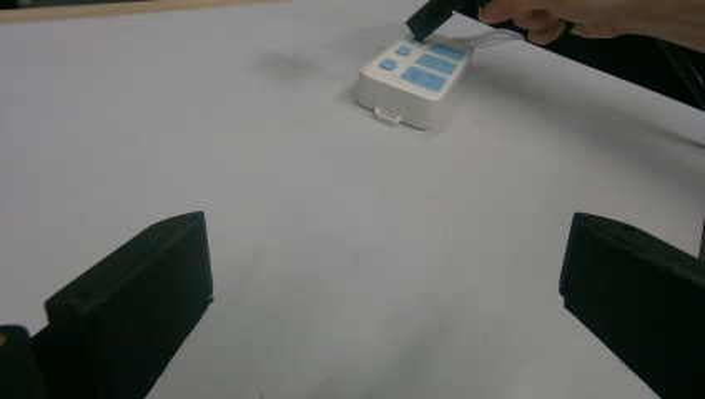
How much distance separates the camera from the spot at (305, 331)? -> 15.8 cm
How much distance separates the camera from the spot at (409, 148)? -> 27.6 cm
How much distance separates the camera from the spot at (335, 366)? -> 15.0 cm
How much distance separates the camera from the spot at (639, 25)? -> 30.5 cm
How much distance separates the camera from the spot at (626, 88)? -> 46.1 cm
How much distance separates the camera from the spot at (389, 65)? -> 31.0 cm
